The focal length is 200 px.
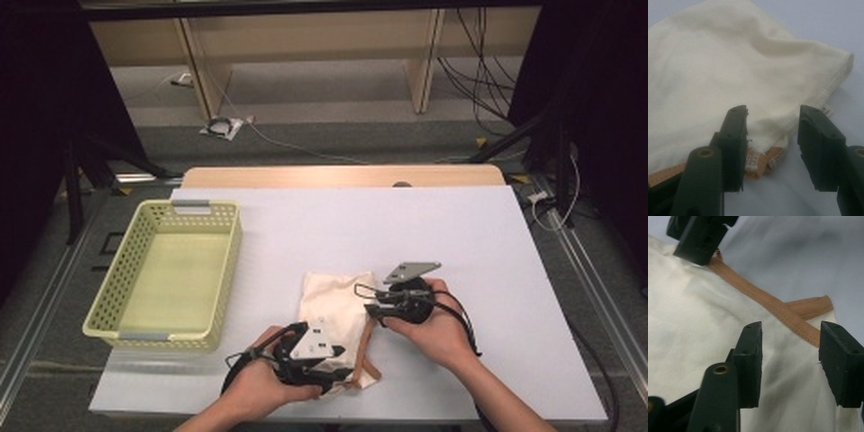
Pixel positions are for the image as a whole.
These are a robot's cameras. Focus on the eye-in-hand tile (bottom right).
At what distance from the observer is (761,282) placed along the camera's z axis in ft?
0.577

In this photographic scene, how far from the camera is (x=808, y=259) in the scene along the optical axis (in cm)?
18.6

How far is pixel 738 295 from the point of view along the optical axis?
139mm

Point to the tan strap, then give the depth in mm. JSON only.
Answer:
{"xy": [783, 309], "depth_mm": 137}

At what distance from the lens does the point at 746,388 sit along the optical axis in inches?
2.92

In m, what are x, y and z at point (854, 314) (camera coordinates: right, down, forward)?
(0.080, -0.008, 0.151)

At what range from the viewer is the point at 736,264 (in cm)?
19.0

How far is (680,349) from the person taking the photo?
0.136 metres

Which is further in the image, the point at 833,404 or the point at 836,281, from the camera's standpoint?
the point at 836,281

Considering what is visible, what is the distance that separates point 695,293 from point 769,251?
0.088 m

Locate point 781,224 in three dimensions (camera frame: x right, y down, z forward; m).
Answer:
(0.029, -0.112, 0.217)

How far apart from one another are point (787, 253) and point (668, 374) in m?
0.149

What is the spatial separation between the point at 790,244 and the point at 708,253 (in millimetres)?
92

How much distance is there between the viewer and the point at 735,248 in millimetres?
201

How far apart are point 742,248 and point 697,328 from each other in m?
0.104

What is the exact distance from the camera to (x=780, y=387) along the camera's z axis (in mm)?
125

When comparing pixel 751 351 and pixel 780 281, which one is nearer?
pixel 751 351

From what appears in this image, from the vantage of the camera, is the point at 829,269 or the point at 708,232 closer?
the point at 708,232
